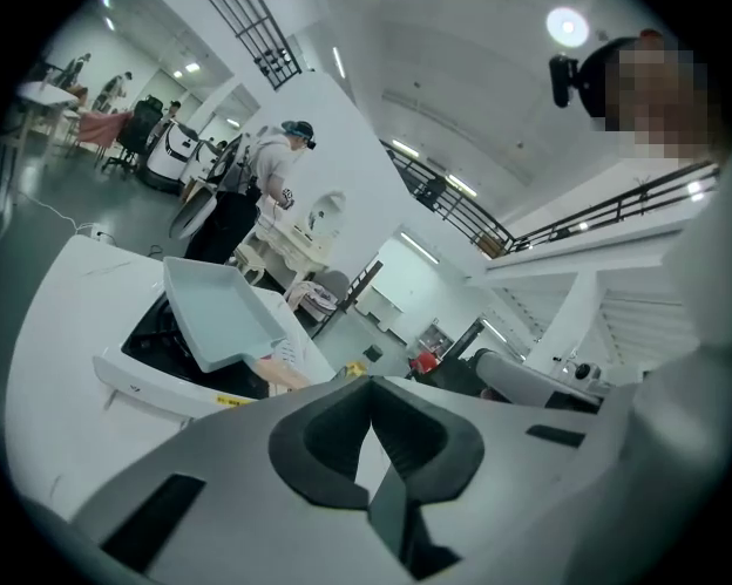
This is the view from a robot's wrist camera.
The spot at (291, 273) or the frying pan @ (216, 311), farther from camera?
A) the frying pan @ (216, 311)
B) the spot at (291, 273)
B

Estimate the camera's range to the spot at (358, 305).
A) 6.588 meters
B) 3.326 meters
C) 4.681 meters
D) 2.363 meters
C

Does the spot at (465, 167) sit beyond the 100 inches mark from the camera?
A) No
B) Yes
B

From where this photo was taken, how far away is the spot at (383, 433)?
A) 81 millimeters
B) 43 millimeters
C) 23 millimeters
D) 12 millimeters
A

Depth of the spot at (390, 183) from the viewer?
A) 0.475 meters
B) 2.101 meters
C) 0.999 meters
B

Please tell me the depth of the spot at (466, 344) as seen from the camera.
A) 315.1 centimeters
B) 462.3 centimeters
B

